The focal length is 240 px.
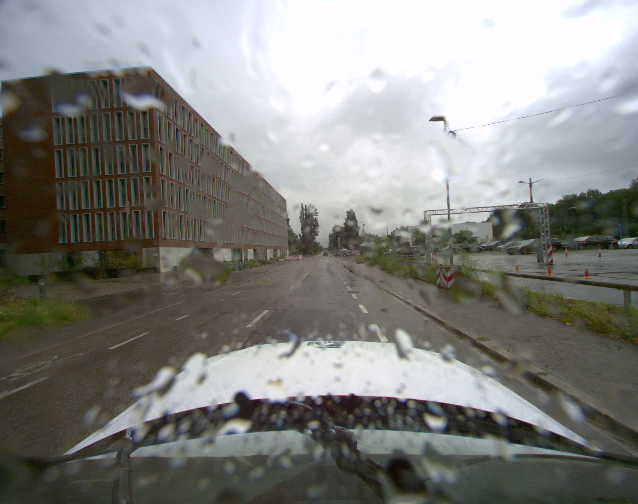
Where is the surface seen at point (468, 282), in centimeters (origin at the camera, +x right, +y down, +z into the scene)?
(527, 114, 866)

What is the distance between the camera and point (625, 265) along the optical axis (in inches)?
428

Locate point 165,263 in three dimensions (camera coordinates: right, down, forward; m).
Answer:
(-16.71, 1.34, 25.23)

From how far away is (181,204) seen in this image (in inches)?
1118

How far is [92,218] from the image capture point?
2488 centimetres

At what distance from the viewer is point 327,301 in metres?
7.69

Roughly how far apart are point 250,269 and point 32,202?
76.6 feet

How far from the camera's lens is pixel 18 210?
2528 centimetres

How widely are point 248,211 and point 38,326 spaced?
45.8 meters

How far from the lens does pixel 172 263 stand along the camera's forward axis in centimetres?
2628

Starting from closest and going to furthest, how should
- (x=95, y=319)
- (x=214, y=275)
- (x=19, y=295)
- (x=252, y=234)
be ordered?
1. (x=95, y=319)
2. (x=19, y=295)
3. (x=214, y=275)
4. (x=252, y=234)

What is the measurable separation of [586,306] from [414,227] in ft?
233

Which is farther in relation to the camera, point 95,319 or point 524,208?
point 524,208

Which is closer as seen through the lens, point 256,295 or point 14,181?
point 256,295

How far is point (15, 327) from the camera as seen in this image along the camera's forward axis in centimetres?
569

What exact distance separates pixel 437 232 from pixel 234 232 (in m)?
58.1

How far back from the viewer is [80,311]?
7.61m

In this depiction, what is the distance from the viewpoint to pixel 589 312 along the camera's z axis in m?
4.35

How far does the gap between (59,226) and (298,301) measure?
106 ft

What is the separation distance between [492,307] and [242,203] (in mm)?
47271

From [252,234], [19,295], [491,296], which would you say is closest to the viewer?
[491,296]

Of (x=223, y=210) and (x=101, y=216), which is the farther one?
(x=223, y=210)

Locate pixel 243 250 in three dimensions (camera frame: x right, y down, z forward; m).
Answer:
(-15.50, -0.03, 46.29)
